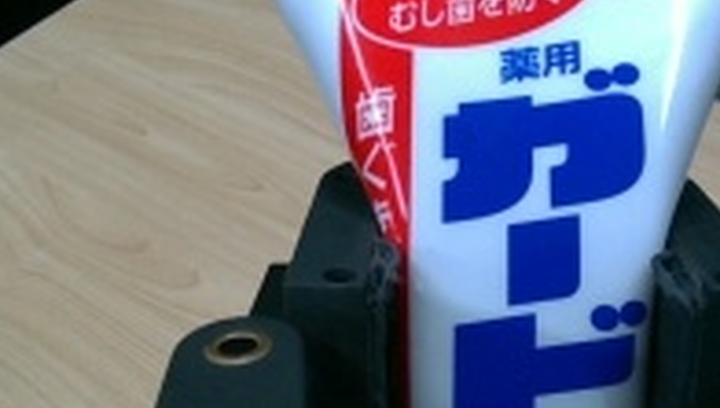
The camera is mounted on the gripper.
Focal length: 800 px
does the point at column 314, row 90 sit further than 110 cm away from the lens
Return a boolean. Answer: false
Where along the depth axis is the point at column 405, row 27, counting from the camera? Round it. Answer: about 8 cm
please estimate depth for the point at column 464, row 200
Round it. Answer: about 8 cm
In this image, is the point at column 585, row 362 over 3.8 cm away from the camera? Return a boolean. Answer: true
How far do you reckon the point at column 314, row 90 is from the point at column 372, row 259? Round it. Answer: about 41 cm
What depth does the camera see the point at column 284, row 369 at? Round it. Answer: about 7 cm
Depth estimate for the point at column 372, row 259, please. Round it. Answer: about 8 cm
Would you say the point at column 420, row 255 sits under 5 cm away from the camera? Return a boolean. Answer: false
